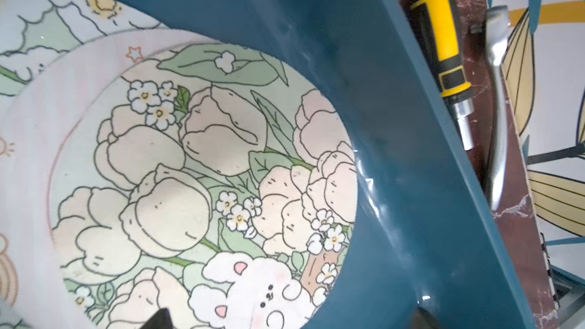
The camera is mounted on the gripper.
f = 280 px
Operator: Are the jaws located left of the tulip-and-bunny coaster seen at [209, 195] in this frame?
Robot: no
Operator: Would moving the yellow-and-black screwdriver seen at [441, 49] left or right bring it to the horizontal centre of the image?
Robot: left
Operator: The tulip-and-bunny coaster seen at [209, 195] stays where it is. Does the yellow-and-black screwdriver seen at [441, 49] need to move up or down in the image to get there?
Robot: down
